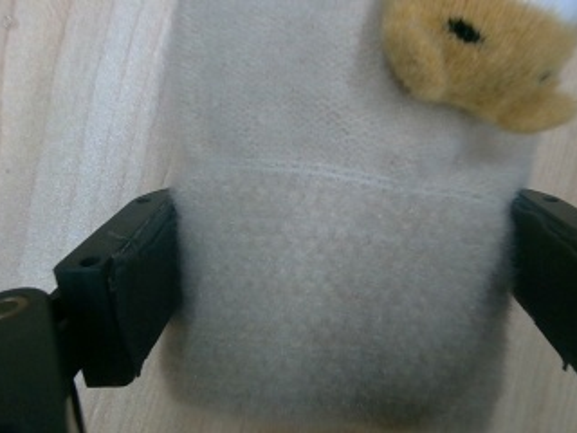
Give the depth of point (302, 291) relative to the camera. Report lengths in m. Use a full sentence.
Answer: The camera is separated from point (302, 291) by 0.084 metres.
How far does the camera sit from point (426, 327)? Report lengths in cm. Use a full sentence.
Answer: Point (426, 327) lies at roughly 8.4 centimetres from the camera.
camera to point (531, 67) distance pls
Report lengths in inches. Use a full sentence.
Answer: Looking through the camera, point (531, 67) is about 3.3 inches away.
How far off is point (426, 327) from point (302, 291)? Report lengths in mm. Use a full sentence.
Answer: The vector from point (302, 291) to point (426, 327) has a length of 29 millimetres.
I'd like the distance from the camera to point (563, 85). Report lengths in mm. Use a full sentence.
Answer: The depth of point (563, 85) is 118 millimetres.
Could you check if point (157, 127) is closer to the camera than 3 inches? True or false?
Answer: False
